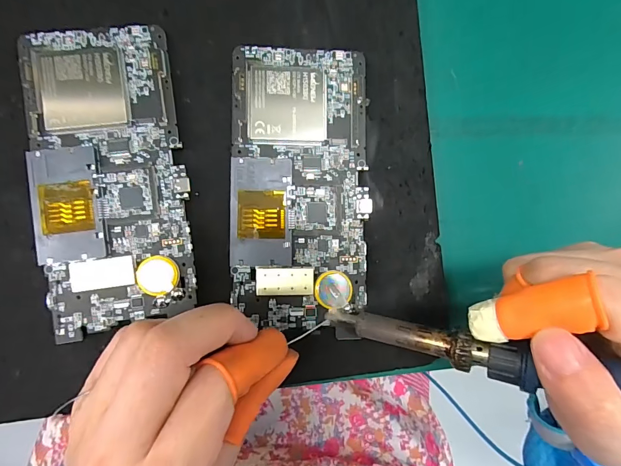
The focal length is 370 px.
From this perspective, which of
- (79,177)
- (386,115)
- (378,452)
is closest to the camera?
(79,177)

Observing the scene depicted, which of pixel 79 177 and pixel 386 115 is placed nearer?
pixel 79 177

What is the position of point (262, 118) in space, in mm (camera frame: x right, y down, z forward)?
(-25, -61, 194)

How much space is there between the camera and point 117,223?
0.186 m

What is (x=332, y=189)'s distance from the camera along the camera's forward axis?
199 millimetres

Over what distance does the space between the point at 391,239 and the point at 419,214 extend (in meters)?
0.022

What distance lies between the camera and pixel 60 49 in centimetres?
18.5

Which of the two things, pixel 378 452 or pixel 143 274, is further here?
pixel 378 452

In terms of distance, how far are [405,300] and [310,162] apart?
3.72 inches

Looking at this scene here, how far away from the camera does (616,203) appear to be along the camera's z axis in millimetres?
264

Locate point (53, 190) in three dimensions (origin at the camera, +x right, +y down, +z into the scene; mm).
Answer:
(-127, -21, 181)

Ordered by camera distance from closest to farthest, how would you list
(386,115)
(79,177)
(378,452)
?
(79,177) → (386,115) → (378,452)

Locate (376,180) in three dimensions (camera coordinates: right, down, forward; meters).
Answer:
(0.038, -0.030, 0.208)

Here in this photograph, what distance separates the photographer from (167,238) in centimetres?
18.9

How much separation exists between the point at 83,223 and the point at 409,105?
18.6 cm

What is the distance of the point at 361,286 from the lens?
0.199 metres

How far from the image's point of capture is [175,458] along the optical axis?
0.122 meters

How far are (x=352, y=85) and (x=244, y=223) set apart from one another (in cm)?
9.6

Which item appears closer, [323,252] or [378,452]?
[323,252]

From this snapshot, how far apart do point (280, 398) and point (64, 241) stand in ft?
0.772

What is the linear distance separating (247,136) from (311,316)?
0.102 metres

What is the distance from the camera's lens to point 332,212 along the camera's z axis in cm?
19.9

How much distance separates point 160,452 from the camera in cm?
12.2
